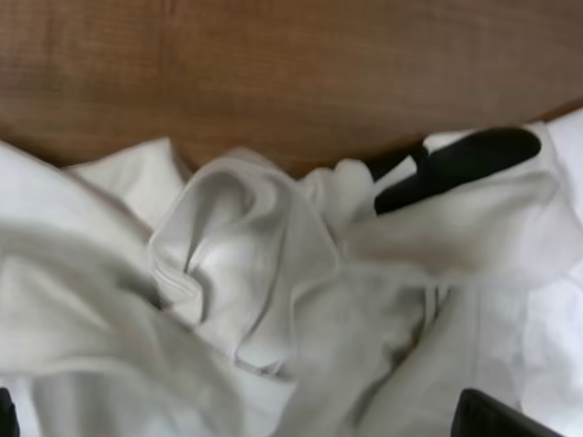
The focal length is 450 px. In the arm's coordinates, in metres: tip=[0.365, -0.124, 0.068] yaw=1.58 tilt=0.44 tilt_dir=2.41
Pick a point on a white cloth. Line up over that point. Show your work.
White cloth: at (189, 312)
Where the gripper would land: (184, 332)
Error right in the picture ≈ 0.002 m
Error up in the picture ≈ 0.006 m
Picture right, in the arm's axes = (cos(yaw), sin(yaw)) = (cos(1.58), sin(1.58)) = (-0.009, 1.000)
Picture up, in the arm's axes = (-sin(yaw), cos(yaw)) = (-1.000, -0.009)
Move = error right · picture right + error up · picture up = 0.002 · (-0.009, 1.000) + 0.006 · (-1.000, -0.009) = (-0.006, 0.002) m
Target = tip + move = (0.365, -0.124) + (-0.006, 0.002) = (0.359, -0.122) m
Distance to move = √((-0.006)² + 0.002²) = 0.006 m
Already lined up (within 0.02 m)? 0.006 < 0.02, so yes
